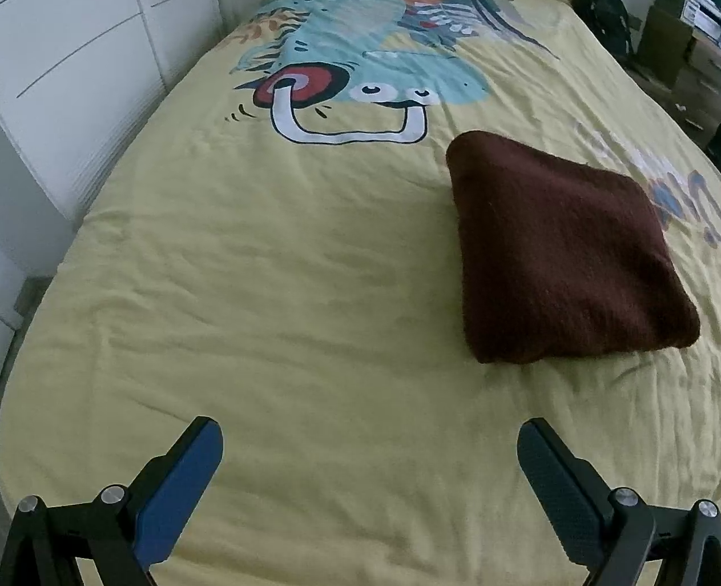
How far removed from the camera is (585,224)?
10.89 inches

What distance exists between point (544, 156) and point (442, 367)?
10.08 inches

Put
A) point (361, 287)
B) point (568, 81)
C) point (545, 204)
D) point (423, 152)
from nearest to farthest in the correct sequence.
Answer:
point (545, 204) < point (361, 287) < point (423, 152) < point (568, 81)

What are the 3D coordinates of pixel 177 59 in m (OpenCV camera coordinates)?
(-0.749, -0.976, 1.074)

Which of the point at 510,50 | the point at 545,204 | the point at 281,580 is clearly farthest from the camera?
the point at 510,50

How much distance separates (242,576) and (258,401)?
159mm

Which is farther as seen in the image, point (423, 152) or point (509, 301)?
point (423, 152)

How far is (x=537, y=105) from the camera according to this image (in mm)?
540

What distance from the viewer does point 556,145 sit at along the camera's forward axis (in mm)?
468

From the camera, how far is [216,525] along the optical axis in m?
0.234

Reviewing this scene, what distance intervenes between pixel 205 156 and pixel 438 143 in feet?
1.160

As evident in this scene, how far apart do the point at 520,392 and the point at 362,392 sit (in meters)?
0.142

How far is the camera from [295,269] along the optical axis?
0.357m

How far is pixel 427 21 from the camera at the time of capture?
34.29 inches

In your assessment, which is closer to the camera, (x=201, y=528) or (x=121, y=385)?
(x=201, y=528)

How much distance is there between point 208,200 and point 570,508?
48.0cm

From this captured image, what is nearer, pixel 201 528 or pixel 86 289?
pixel 201 528

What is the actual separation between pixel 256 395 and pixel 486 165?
0.297 metres

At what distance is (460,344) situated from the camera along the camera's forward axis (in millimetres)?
308

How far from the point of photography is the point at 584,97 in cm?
59.9

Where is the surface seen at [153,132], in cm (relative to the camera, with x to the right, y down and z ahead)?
(-42.2, -33.6, 58.0)

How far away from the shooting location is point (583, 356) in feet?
0.955

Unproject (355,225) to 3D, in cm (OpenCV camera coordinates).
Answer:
(-0.6, -7.4, 38.4)
